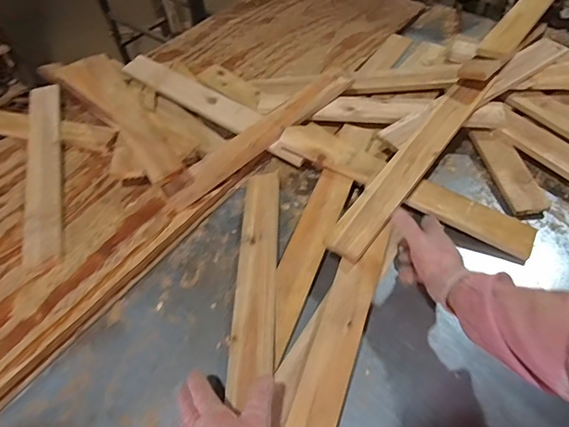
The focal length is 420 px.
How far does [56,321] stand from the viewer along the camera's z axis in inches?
24.24

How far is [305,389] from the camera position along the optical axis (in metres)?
0.528

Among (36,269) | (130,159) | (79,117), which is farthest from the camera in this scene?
(79,117)

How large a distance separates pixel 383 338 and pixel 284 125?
16.78 inches

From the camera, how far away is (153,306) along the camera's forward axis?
0.643 metres

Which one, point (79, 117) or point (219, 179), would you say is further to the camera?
point (79, 117)

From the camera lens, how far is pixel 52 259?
67.1 cm

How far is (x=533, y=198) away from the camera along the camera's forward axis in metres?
0.711

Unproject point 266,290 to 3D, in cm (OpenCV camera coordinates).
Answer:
(-2.7, 11.5, 62.3)

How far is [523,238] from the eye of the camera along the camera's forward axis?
65.5 cm

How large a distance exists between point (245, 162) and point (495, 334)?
1.618ft

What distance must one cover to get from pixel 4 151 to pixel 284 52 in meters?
0.663

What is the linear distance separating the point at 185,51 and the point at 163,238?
0.547 meters

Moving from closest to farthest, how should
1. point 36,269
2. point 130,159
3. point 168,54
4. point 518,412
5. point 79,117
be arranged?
point 518,412 → point 36,269 → point 130,159 → point 79,117 → point 168,54

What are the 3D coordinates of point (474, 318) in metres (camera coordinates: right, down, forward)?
(0.223, 0.123, 0.491)

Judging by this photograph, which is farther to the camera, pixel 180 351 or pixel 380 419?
pixel 180 351

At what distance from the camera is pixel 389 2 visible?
117.8 centimetres

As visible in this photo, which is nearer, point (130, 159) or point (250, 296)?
point (250, 296)

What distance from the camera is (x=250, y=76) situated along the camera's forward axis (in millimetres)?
976

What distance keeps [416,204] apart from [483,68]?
0.968 feet

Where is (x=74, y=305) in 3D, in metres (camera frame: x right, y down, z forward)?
(-0.317, 0.140, 0.631)

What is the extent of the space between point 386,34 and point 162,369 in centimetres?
94.7

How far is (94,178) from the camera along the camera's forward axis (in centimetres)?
78.2
